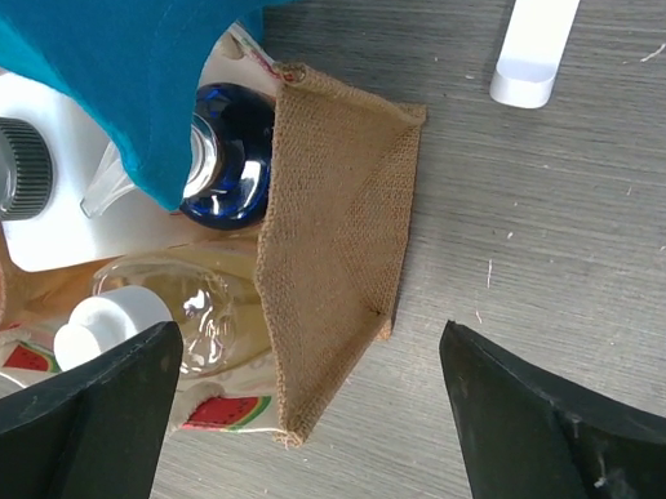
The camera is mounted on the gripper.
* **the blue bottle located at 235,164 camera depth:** 0.18 m
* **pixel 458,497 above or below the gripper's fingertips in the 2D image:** Below
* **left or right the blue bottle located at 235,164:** Left
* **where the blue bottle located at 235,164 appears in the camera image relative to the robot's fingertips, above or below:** Above
